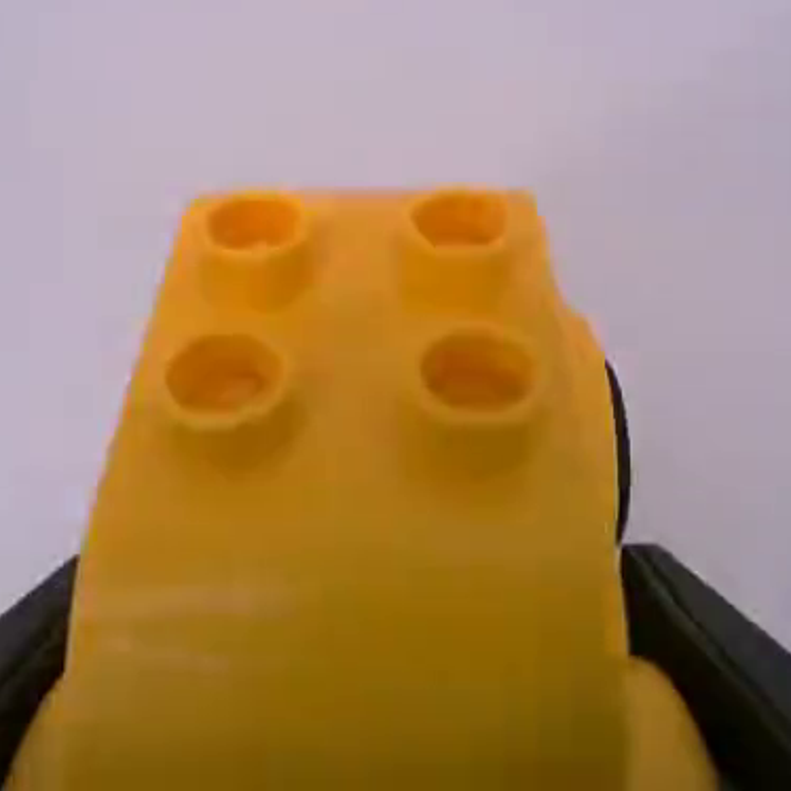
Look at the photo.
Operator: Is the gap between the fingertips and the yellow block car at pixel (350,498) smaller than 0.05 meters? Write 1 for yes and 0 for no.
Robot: 1
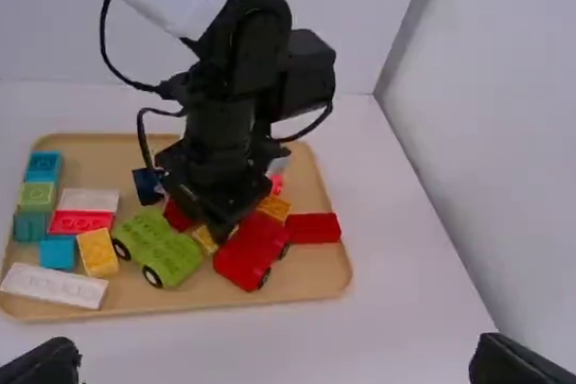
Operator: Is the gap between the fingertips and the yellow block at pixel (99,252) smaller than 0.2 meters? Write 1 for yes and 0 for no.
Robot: 0
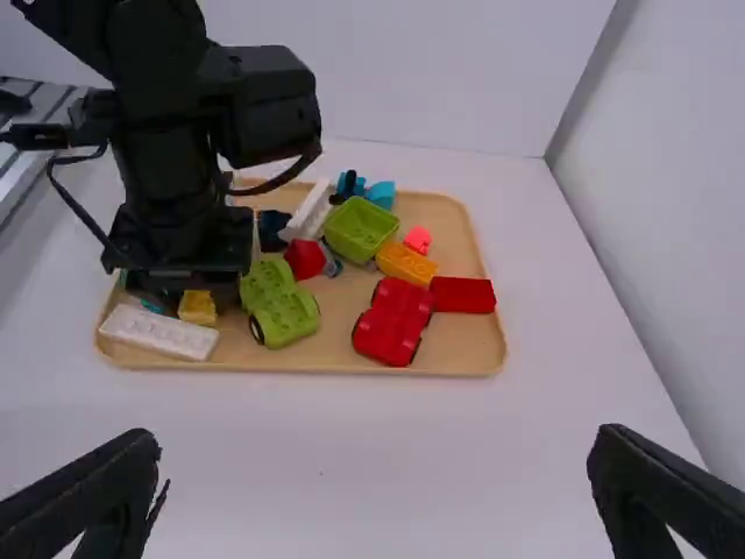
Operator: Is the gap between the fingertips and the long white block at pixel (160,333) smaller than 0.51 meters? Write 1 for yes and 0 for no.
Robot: 1
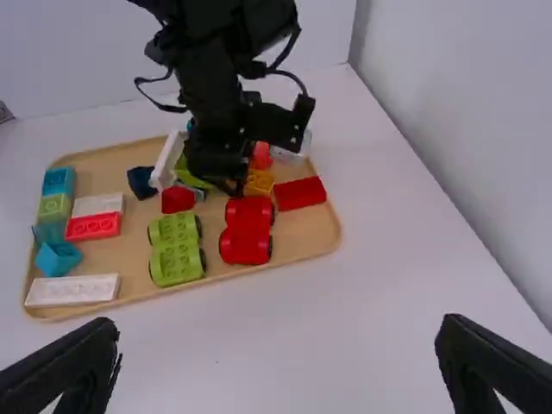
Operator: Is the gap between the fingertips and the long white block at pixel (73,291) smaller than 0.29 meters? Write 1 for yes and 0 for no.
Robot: 0
